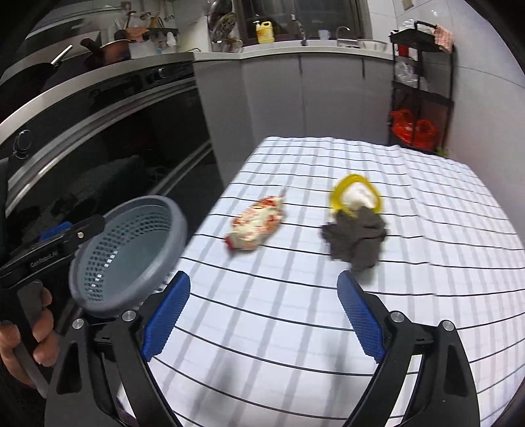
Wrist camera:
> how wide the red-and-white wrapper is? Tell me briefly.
The red-and-white wrapper: about 47mm.
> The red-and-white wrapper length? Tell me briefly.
It's about 107mm long.
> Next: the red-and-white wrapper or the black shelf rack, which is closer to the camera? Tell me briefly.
The red-and-white wrapper is closer to the camera.
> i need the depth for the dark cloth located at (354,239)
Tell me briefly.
Around 209mm.
